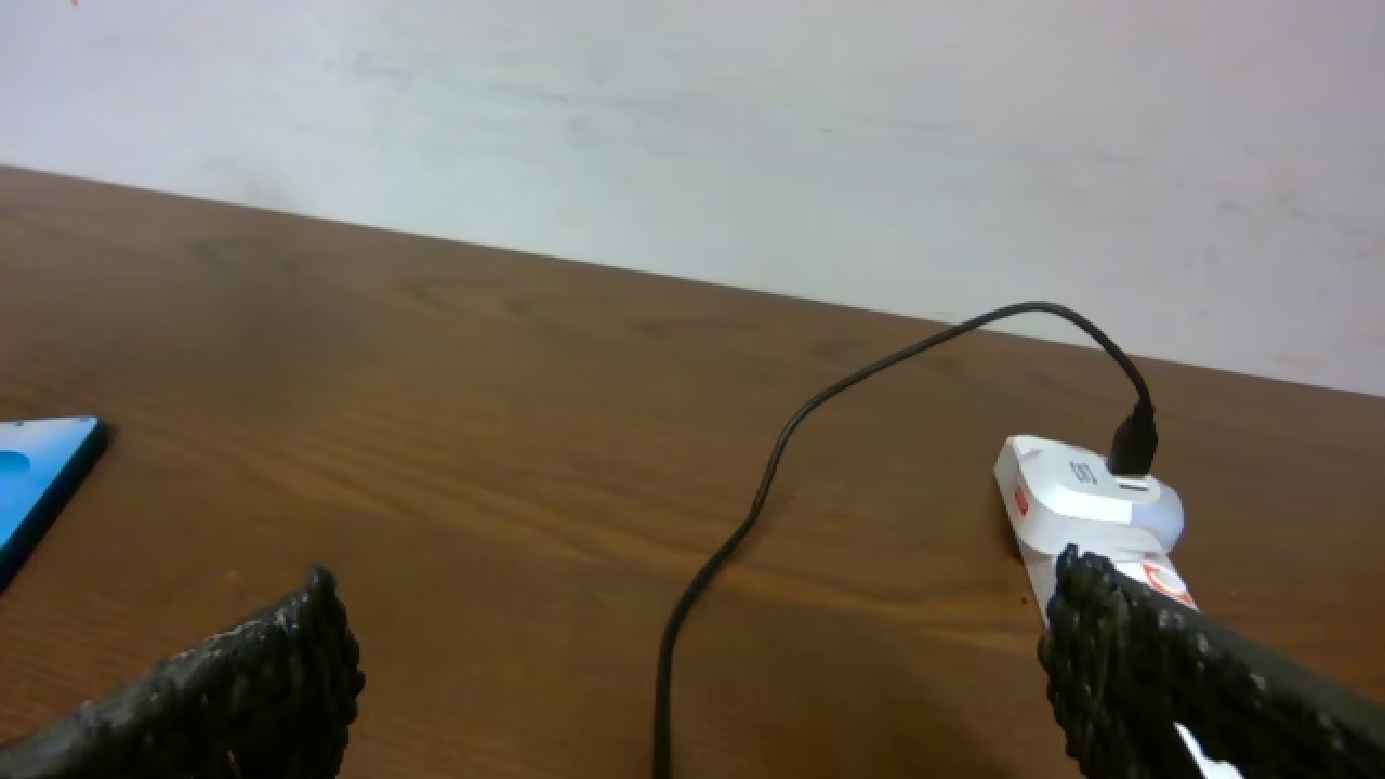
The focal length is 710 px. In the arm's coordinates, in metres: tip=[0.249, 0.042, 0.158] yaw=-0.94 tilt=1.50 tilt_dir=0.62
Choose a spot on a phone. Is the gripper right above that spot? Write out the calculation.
Phone: pixel (50, 446)
Where the gripper would land: below the image
Offset right in the image ≈ -0.307 m
Offset up in the image ≈ 0.222 m
Image right, in the arm's axes = (cos(yaw), sin(yaw)) = (cos(-0.94), sin(-0.94)) = (0.590, -0.808)
Image up, in the arm's axes = (-sin(yaw), cos(yaw)) = (0.808, 0.590)
Move = offset right × image right + offset up × image up = -0.307 × (0.590, -0.808) + 0.222 × (0.808, 0.590) = (-0.002, 0.379) m
Target = tip + move = (0.249, 0.042) + (-0.002, 0.379) = (0.247, 0.421) m
Length of the move = √((-0.002)² + 0.379²) = 0.379 m
Lined up (within 0.02 m)? 0.379 ≥ 0.02, so no
